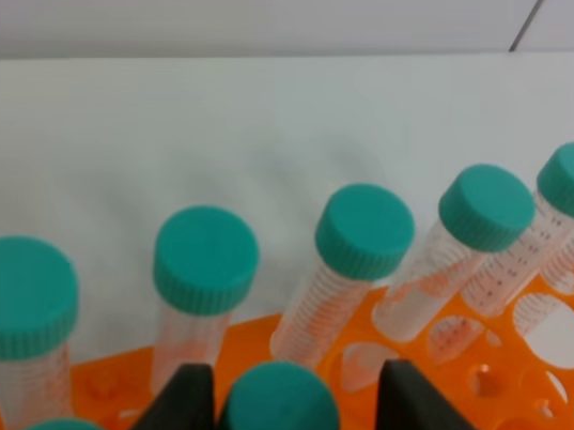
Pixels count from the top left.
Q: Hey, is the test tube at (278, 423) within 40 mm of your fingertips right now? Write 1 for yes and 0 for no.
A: 1
